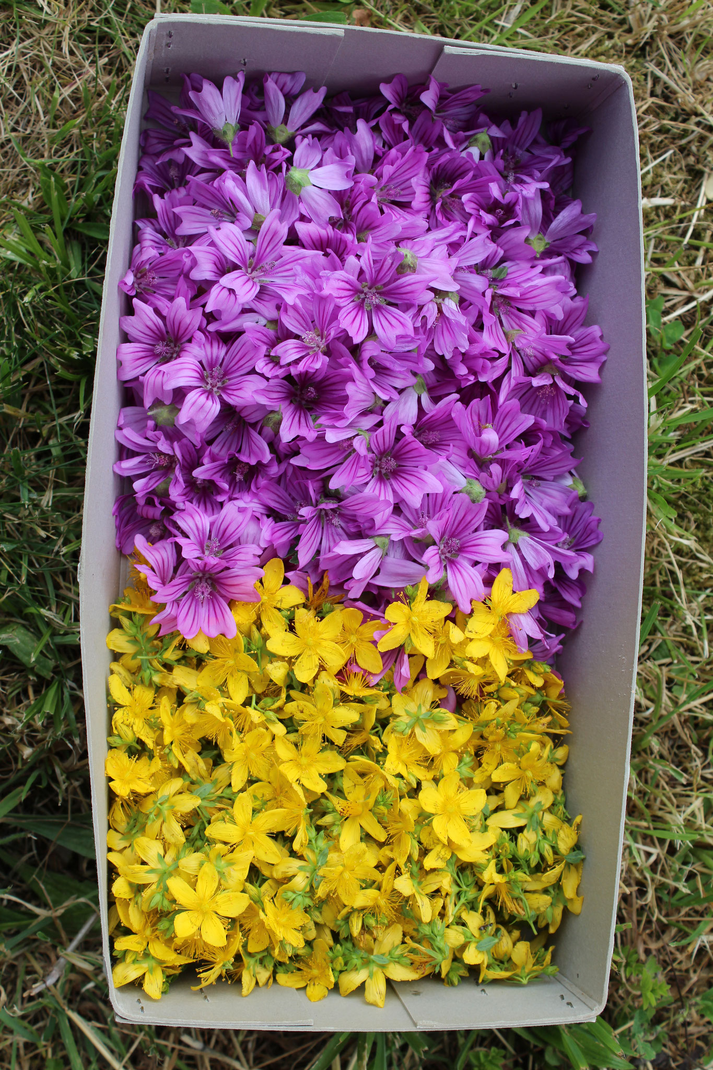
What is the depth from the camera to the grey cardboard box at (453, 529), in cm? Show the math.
Opposite edges: (352, 25), (352, 1027)
Actual size across the line of sight ≈ 36.3 cm
Apparent size = 1027 − 25 = 1002 px
Focal length ≈ 1750 px
Distance from the camera = focal length × actual size / apparent size = 1750 × 36.3 / 1002 = 63.4 cm
